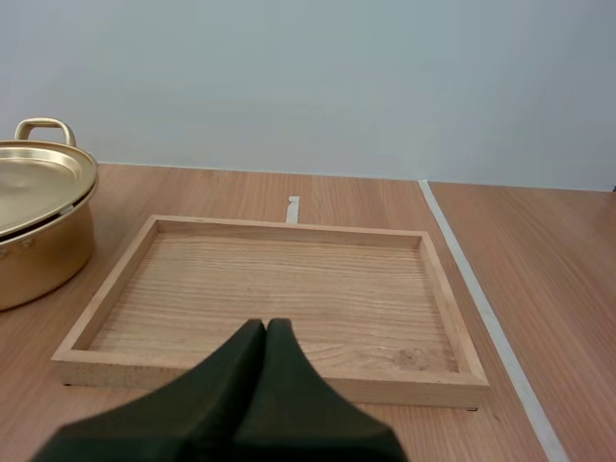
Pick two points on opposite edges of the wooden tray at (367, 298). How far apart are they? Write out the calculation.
Physical size ≈ 25.9 cm
Edge pixels: (92, 298), (462, 321)
Apparent size = √((462 - 92)² + (321 - 298)²) = 371 px
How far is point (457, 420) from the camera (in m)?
0.225
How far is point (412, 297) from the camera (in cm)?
29.7
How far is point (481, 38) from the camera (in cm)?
38.4
